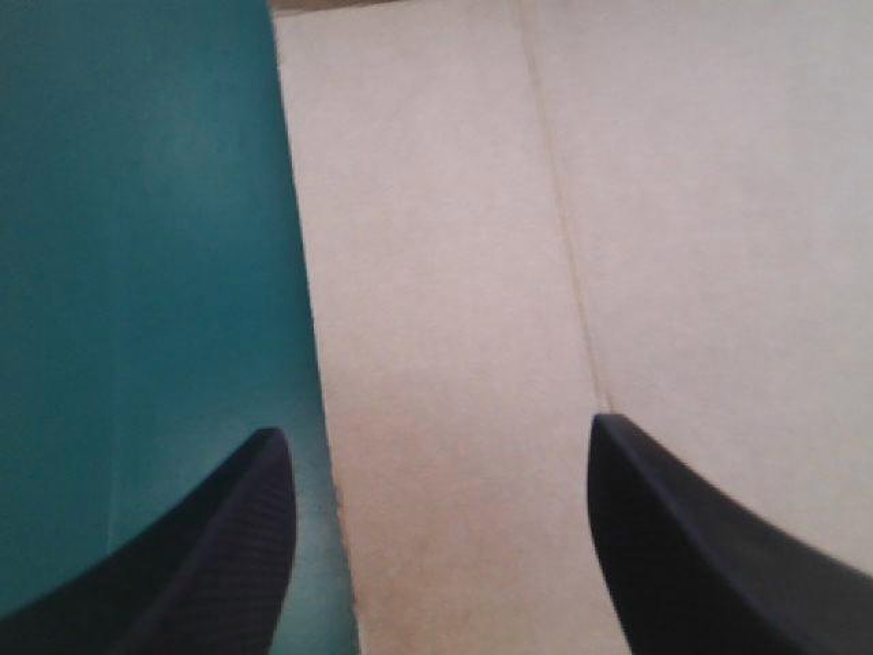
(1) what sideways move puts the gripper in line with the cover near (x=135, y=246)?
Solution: left by 127 mm
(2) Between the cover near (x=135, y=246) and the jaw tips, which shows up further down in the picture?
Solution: the jaw tips
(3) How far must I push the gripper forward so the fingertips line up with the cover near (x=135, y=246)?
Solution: approx. 181 mm
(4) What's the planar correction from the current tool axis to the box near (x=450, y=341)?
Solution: right by 7 mm / down by 39 mm
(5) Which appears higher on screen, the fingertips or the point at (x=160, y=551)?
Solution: the fingertips
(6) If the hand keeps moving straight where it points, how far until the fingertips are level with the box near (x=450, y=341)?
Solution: approx. 138 mm
